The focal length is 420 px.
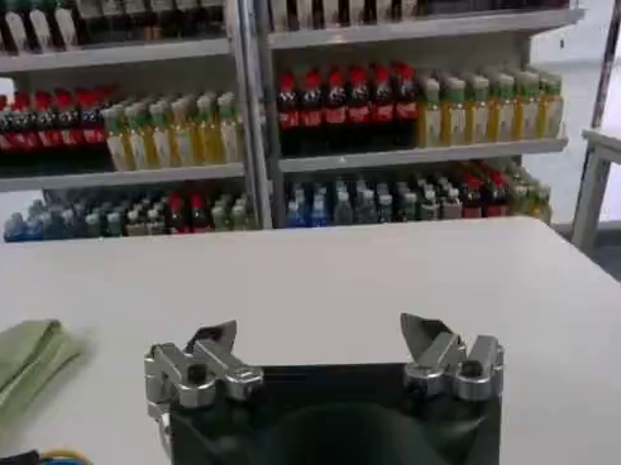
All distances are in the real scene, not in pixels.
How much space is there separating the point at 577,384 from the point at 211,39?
1204mm

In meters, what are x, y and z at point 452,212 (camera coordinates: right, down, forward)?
(0.452, -0.062, 1.338)

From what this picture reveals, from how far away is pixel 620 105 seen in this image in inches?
70.24

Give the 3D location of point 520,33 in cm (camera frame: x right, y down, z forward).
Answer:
(74.0, -70.1, 147.5)

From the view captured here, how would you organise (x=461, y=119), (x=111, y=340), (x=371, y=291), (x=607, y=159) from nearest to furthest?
(x=111, y=340), (x=371, y=291), (x=607, y=159), (x=461, y=119)

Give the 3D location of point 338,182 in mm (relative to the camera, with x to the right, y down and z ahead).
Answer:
(96, -173, 1462)

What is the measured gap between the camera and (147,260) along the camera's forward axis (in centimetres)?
56.1

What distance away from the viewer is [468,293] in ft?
1.430

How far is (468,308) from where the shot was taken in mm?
412

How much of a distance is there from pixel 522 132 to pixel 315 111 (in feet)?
2.069

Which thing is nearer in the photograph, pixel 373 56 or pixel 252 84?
pixel 252 84

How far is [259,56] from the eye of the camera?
1174mm

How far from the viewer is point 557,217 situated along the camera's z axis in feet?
6.118

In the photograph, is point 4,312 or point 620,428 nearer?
point 620,428

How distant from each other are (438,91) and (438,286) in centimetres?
95.2

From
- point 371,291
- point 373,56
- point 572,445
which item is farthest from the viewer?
point 373,56

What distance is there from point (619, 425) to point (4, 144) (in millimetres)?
1618

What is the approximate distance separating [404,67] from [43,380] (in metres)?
1.295

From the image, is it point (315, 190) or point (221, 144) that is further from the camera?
point (315, 190)

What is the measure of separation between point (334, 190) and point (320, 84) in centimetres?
35.9

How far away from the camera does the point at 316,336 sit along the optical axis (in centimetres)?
38.9

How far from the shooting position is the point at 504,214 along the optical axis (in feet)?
4.362

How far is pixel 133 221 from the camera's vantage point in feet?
4.560
